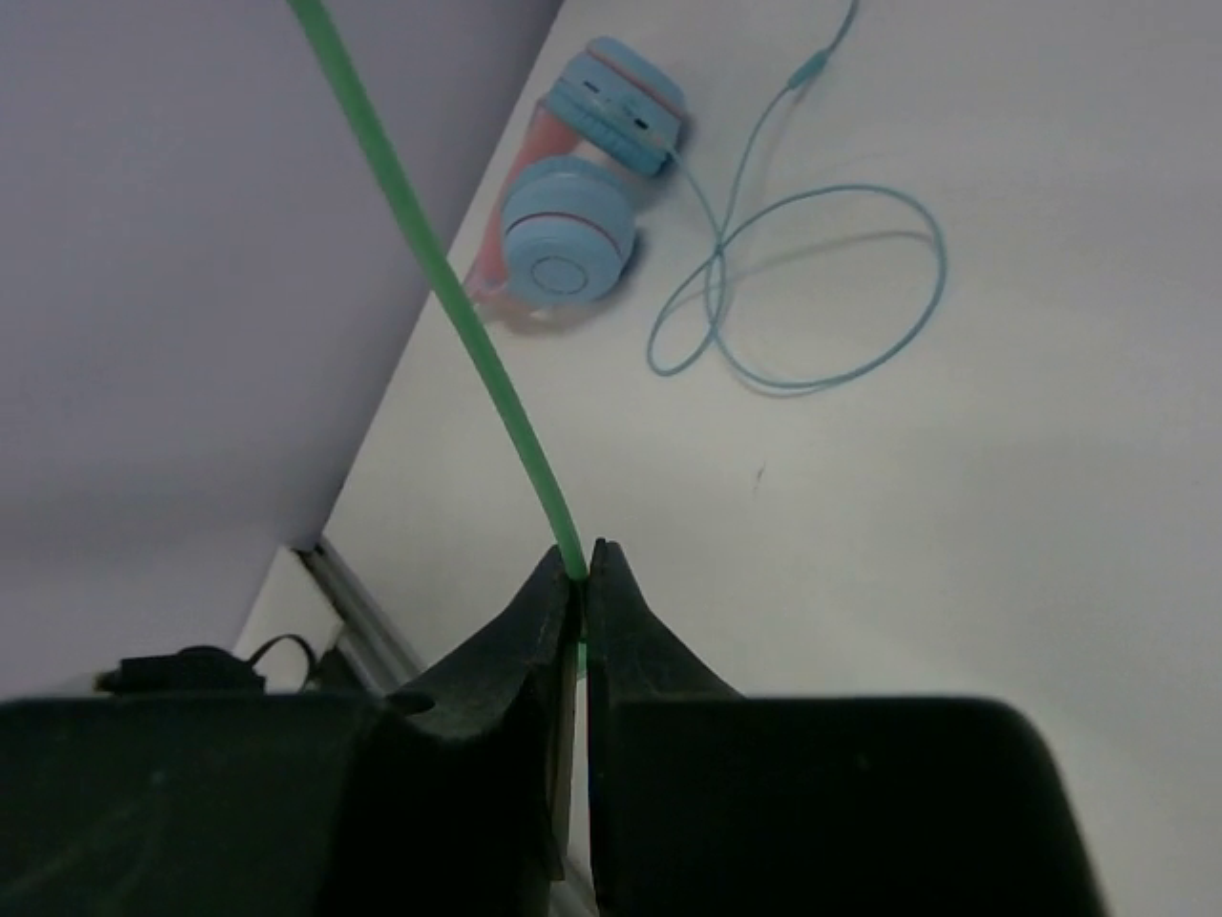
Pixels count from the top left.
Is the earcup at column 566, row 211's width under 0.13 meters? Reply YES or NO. YES
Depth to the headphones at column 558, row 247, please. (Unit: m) about 0.406 meters
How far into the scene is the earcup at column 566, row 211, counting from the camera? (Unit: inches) about 15.7 inches
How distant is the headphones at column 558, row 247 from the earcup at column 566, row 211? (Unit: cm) about 1.9 centimeters
